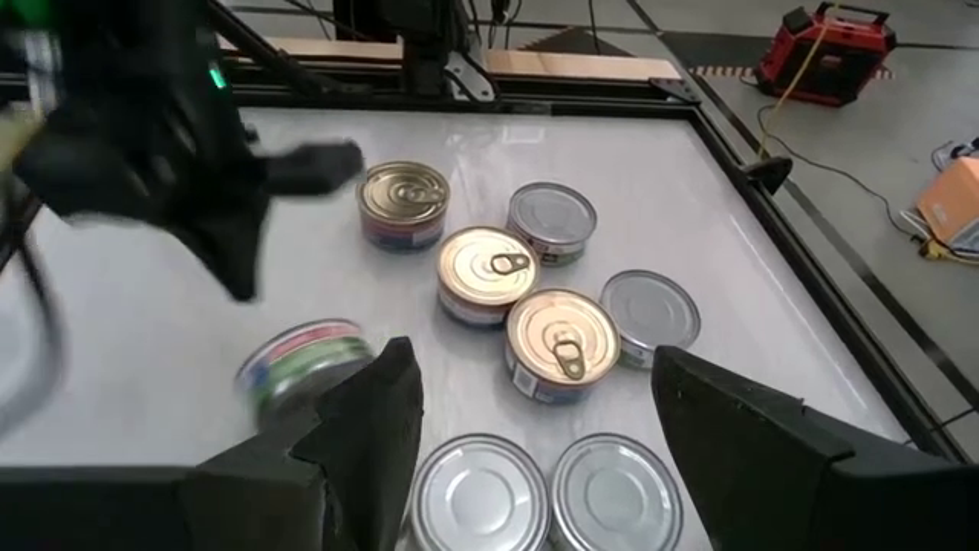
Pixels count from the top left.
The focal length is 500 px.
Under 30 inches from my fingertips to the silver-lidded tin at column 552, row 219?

yep

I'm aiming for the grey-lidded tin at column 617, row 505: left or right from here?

right

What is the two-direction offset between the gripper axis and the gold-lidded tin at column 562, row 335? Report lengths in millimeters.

right by 39 millimeters and down by 115 millimeters

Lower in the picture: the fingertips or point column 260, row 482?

point column 260, row 482

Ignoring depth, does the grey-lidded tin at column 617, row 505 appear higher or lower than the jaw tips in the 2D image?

lower

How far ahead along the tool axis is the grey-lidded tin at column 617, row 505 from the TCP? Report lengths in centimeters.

roughly 14.3 centimeters

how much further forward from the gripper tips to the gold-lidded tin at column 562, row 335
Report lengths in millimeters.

roughly 237 millimeters

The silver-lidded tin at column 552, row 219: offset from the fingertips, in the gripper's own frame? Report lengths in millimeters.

right by 43 millimeters, down by 57 millimeters and forward by 361 millimeters

